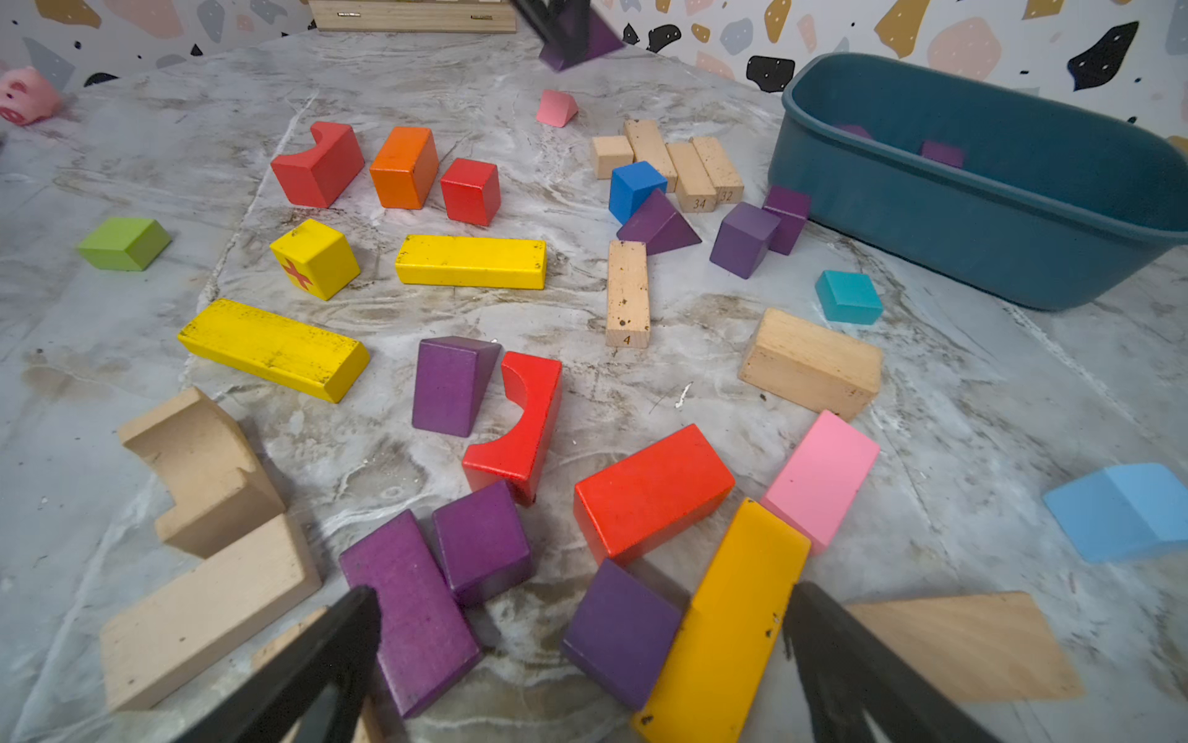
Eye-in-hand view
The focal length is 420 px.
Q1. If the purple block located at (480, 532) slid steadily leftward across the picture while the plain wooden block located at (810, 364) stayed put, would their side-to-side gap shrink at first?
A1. no

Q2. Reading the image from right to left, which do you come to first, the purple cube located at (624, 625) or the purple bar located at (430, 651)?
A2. the purple cube

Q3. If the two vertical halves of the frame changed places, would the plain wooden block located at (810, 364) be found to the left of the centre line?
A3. yes

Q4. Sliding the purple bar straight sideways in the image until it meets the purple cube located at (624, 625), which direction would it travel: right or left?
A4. right

